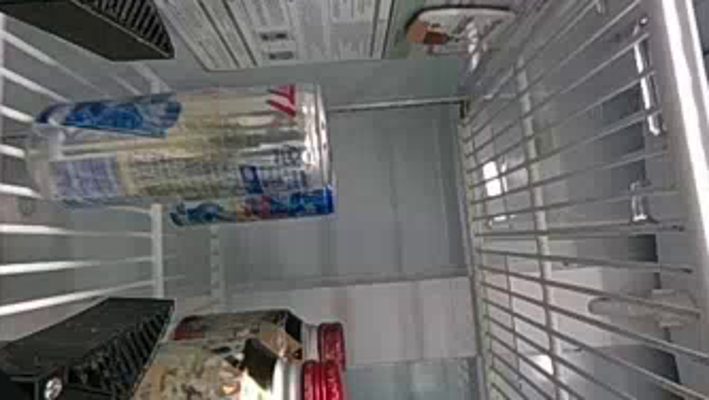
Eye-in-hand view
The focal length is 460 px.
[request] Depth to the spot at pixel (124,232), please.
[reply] Roughly 0.299 m.
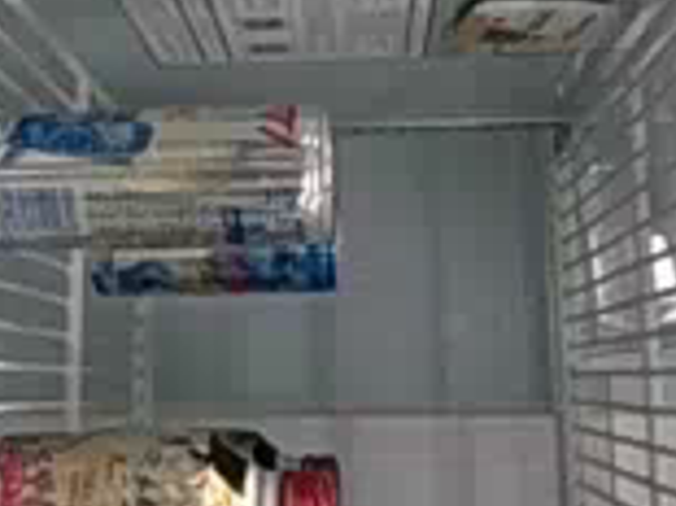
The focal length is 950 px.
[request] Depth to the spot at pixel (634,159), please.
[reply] Roughly 0.464 m.
